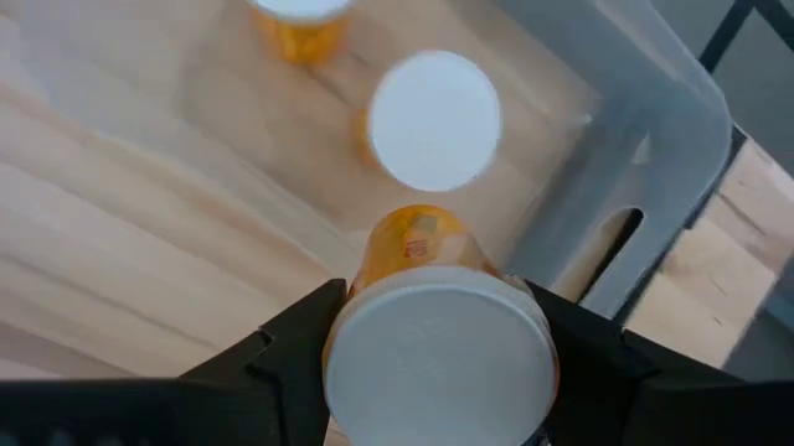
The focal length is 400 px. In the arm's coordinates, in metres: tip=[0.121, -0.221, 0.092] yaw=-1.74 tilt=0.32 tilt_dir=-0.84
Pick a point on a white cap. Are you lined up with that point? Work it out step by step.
White cap: pixel (437, 359)
Where the gripper would land: (434, 292)
Error right in the picture: about -0.011 m
Error up in the picture: about -0.001 m
Picture right, in the arm's axes = (cos(yaw), sin(yaw)) = (cos(-1.74), sin(-1.74)) = (-0.168, -0.986)
Picture up, in the arm's axes = (-sin(yaw), cos(yaw)) = (0.986, -0.168)
Move = error right * picture right + error up * picture up = -0.011 * (-0.168, -0.986) + (-0.001) * (0.986, -0.168) = (0.001, 0.011) m
Goal = tip + move = (0.121, -0.221) + (0.001, 0.011) = (0.122, -0.210) m
Distance to move = sqrt(0.001^2 + 0.011^2) = 0.011 m
Lined up (within 0.02 m)? 0.011 < 0.02, so yes
